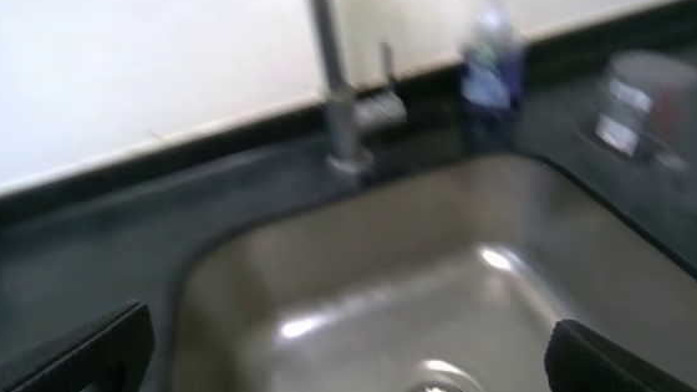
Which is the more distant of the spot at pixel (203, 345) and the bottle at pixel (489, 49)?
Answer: The bottle at pixel (489, 49)
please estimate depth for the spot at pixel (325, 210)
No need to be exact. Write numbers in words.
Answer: Forty-five centimetres
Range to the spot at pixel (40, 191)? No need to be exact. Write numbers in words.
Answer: Fifty centimetres
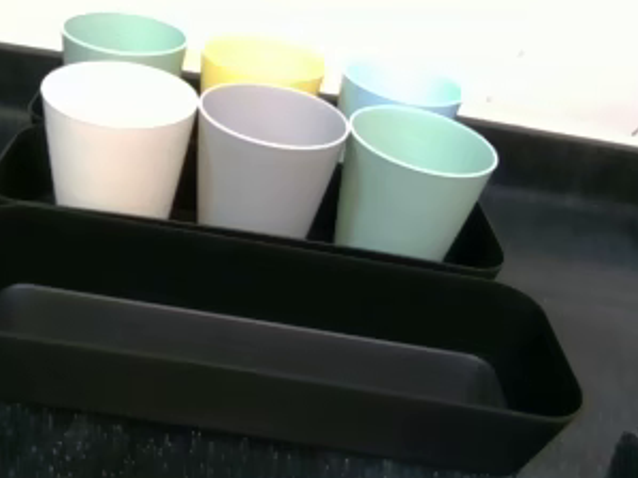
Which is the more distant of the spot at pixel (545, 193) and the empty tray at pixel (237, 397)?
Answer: The spot at pixel (545, 193)
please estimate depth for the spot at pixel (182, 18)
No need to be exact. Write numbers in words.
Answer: Forty-five centimetres
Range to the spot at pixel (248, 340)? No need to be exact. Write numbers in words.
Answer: Thirty-three centimetres
